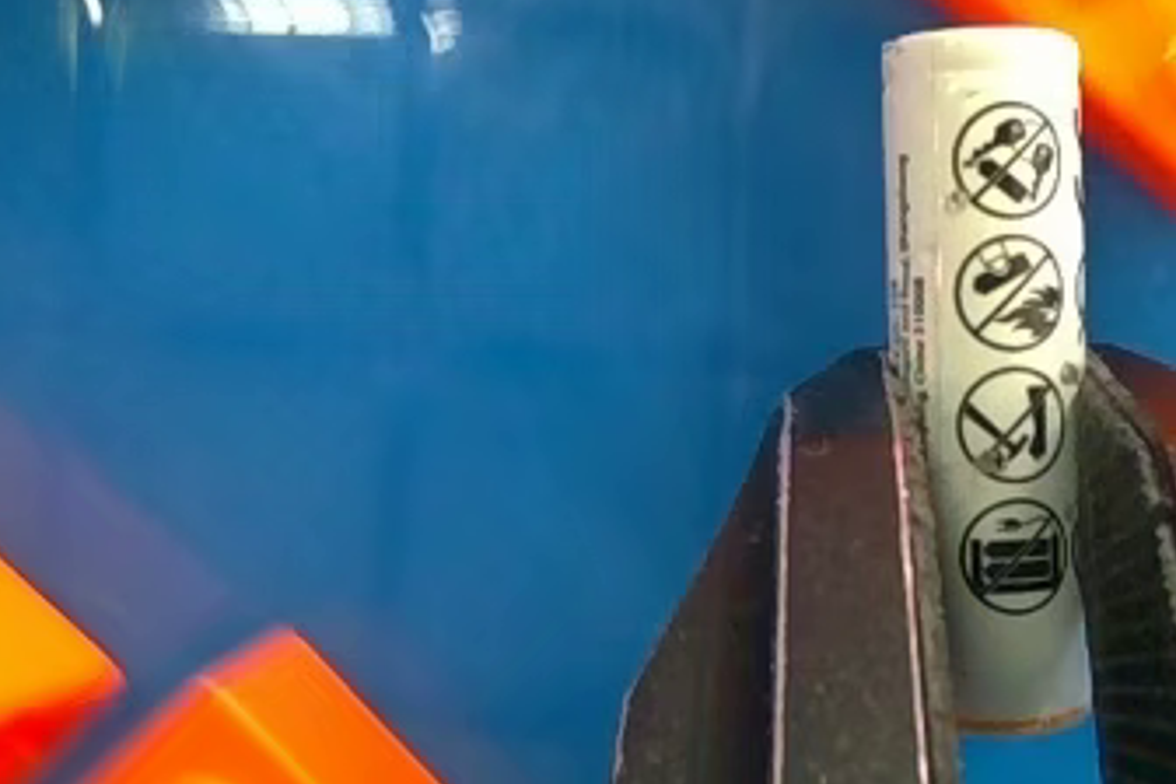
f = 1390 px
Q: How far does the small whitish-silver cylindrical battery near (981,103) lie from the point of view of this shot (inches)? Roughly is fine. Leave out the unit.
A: 4
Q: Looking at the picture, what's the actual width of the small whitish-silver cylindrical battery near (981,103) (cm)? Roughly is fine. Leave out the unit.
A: 1
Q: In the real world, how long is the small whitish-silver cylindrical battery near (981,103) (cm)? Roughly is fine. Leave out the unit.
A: 5
